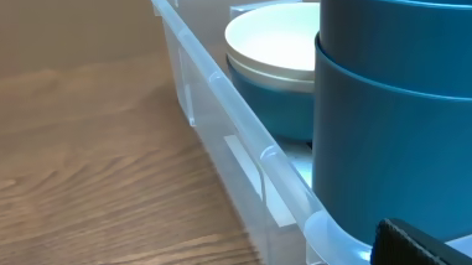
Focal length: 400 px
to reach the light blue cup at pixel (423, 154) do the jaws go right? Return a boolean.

true

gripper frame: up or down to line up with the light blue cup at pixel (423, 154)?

down

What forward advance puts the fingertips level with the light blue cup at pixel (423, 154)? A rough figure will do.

62 mm

